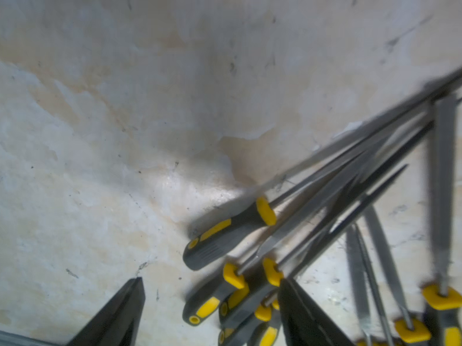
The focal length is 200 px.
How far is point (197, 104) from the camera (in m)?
0.100
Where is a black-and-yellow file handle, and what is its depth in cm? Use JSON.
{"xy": [206, 248], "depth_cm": 11.6}
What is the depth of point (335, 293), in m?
0.140
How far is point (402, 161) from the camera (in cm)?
9.9
